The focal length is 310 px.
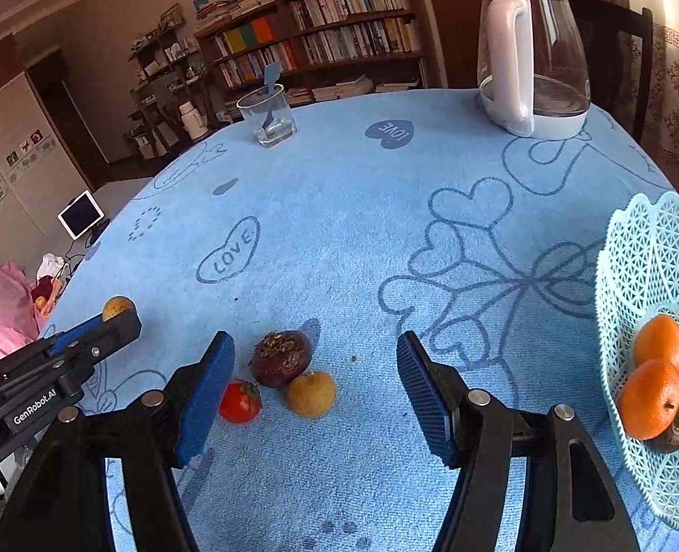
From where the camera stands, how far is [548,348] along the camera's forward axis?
0.493 ft

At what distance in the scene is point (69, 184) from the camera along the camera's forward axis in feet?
7.842

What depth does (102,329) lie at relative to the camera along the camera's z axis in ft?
0.440

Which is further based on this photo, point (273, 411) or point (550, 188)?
point (550, 188)

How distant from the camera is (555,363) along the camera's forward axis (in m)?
0.143

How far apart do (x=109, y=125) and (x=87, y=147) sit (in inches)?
28.77

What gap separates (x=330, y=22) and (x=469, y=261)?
6.208 feet

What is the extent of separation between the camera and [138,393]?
0.198m

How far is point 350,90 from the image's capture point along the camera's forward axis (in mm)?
1698

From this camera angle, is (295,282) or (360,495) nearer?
(360,495)

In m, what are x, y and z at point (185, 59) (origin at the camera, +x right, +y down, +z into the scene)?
(-1.355, -1.958, 2.042)

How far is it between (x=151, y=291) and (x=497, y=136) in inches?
16.04

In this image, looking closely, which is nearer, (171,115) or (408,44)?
(408,44)

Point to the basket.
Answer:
[660, 280]

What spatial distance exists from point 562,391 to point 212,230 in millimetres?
333

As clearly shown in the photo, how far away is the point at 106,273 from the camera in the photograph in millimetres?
312

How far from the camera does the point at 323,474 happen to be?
143 millimetres

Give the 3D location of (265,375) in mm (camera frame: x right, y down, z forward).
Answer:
(-41, 57, 166)
